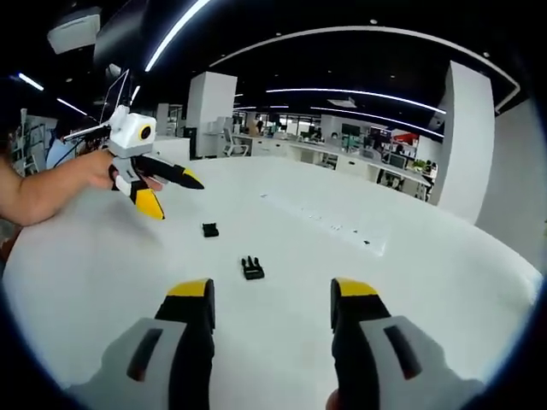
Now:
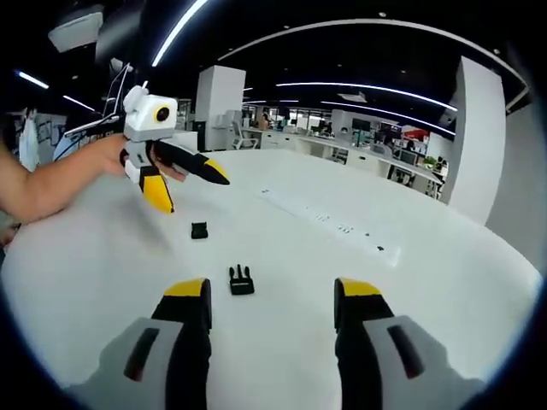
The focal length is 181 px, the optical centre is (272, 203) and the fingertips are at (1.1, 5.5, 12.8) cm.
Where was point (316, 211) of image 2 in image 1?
[310, 212]
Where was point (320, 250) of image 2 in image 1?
[315, 245]
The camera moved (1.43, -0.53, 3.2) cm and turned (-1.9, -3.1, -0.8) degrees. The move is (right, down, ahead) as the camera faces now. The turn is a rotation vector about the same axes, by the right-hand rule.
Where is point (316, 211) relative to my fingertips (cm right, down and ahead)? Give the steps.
Same point in image 1: (310, 212)
Lens distortion: small
Corrected for the turn = (310, 212) rotated by (1.9, 3.1, 0.8) degrees = (320, 207)
Disparity in x = 320 − 316 = 4 px, too small to triangulate
Depth ≈ 29.4 cm
Right of the camera ≈ 7.3 cm
Down from the camera ≈ 1.2 cm
Offset = (right, down, depth) − fingertips = (7.3, 1.2, 29.4) − (1.1, 5.5, 12.8) = (6.2, -4.3, 16.6) cm
Between the fingers? no
